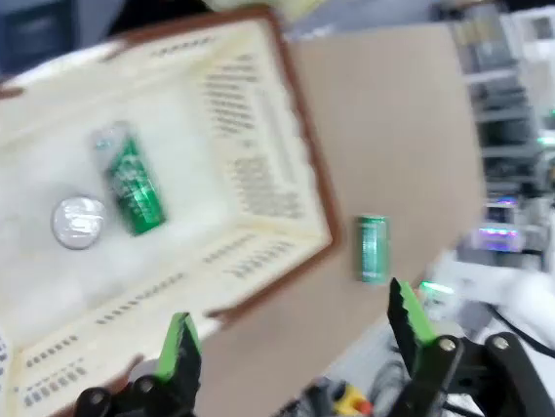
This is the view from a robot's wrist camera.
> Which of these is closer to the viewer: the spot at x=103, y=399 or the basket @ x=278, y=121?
the spot at x=103, y=399
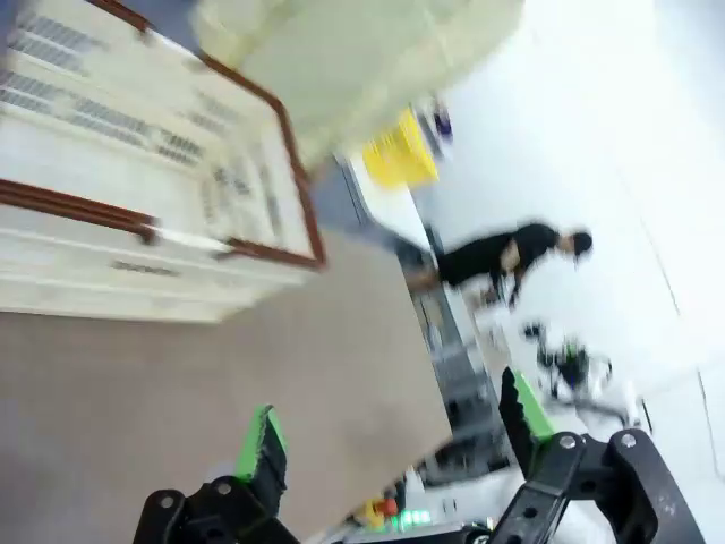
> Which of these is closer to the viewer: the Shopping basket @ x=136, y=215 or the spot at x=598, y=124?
the Shopping basket @ x=136, y=215
